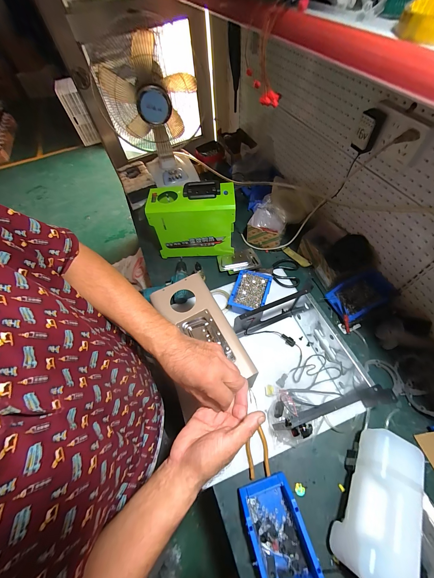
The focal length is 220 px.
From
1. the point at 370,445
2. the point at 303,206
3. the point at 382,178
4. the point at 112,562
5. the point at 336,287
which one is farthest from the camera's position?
the point at 303,206

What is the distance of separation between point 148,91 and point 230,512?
4.093 feet

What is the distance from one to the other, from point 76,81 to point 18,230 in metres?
1.259

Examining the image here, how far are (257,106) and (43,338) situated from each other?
1.297 meters

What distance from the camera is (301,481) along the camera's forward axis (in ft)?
1.802

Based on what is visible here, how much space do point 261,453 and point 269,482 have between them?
56 mm

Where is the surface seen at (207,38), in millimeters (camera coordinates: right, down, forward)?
(-32, -876, 779)

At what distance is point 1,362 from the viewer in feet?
0.595

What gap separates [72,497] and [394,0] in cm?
73.9

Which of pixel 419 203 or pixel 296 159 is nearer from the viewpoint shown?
pixel 419 203

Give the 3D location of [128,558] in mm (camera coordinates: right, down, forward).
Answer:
(-96, 293, 243)

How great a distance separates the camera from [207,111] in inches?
42.59

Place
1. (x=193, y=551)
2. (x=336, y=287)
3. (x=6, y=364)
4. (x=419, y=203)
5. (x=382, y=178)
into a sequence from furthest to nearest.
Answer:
(x=193, y=551) → (x=336, y=287) → (x=382, y=178) → (x=419, y=203) → (x=6, y=364)

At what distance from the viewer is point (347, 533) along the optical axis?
43.3 centimetres

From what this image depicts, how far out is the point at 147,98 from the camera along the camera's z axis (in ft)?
2.486

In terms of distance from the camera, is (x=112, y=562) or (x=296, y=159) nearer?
(x=112, y=562)

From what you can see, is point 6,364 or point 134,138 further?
point 134,138

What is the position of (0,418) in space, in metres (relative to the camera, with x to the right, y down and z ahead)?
(-0.157, 0.094, 0.163)

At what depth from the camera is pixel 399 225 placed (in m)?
0.639

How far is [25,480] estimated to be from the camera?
0.169m

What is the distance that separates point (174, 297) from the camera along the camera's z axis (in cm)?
78.5

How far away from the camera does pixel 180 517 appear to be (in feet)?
0.874

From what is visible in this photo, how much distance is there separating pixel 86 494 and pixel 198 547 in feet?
4.259
